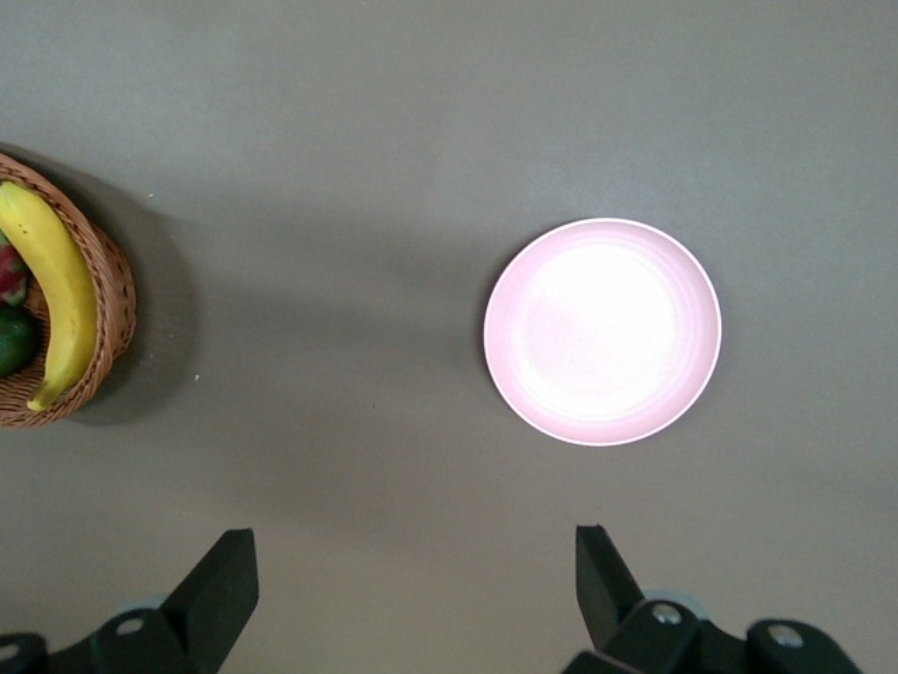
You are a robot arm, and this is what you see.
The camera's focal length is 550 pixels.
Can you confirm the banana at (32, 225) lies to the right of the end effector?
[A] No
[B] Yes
A
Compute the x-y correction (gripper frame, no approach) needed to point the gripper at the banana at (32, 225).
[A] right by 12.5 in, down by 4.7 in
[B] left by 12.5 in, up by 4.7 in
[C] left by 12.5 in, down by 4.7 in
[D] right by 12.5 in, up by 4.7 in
B
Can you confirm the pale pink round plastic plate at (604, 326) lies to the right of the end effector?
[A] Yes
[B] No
A
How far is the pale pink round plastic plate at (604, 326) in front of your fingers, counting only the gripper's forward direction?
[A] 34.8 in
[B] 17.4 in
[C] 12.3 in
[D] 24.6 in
C
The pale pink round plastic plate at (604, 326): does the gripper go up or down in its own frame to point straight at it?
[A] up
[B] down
A
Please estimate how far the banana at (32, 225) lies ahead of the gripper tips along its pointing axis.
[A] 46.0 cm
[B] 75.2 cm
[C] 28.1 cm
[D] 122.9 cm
C
